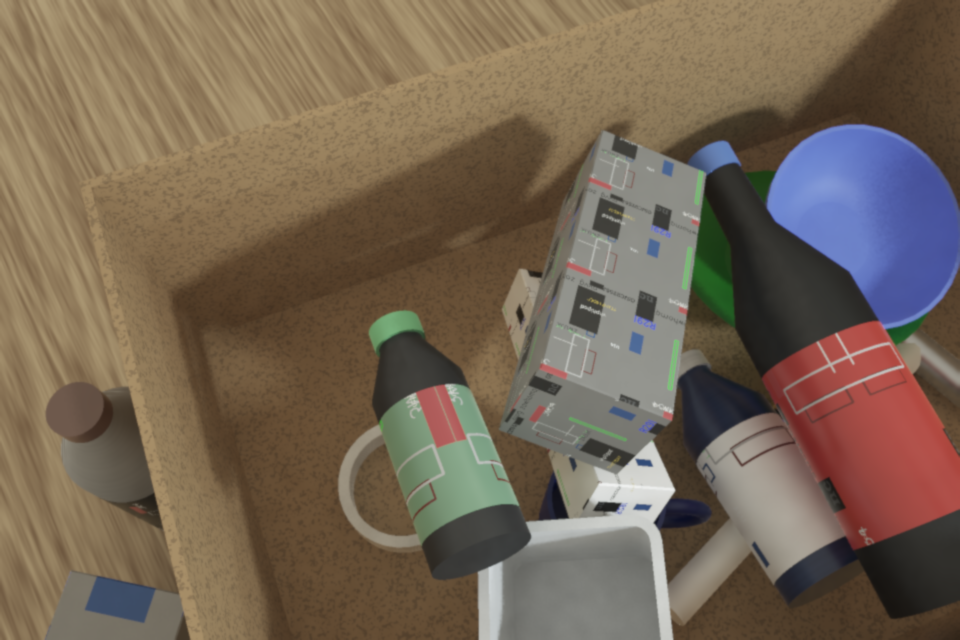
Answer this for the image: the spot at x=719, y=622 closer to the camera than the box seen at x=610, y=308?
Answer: No
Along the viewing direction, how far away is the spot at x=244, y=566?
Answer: 516 mm
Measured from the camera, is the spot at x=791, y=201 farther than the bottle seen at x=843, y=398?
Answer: Yes
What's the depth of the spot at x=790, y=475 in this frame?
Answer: 537 mm
